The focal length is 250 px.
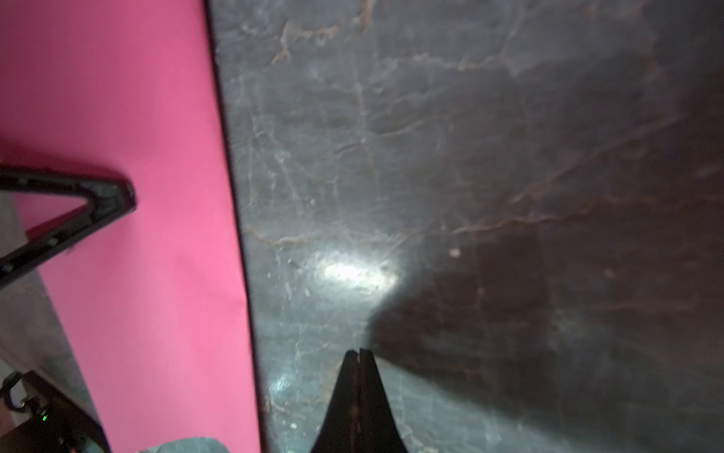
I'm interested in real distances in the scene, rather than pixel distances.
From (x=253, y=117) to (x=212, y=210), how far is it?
0.151 ft

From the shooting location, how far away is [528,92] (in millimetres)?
65

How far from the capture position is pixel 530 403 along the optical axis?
8.3 cm

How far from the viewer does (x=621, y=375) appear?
7.1 centimetres

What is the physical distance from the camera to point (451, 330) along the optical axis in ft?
0.289

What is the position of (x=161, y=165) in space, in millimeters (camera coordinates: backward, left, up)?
(-122, 94, 25)

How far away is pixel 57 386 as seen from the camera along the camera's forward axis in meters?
0.301

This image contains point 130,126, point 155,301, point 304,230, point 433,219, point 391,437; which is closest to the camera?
point 391,437

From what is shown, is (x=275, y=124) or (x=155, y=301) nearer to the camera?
(x=275, y=124)

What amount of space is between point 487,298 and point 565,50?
0.064m

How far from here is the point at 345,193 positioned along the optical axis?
9.1 centimetres

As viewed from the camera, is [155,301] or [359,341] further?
[155,301]

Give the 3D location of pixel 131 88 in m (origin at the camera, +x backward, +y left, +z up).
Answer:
(-0.117, 0.104, 0.057)

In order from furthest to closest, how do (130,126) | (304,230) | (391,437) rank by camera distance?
(130,126) → (304,230) → (391,437)

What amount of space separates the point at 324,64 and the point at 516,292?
0.297ft

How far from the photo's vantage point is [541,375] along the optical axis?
0.261ft

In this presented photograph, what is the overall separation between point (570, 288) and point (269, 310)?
116 mm

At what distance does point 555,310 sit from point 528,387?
2.7 cm

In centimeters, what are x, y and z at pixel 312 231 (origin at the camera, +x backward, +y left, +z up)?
(-10.1, 1.8, -0.4)

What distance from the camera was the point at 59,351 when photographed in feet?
0.876

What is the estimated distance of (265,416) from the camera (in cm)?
14.3

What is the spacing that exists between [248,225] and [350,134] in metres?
0.062
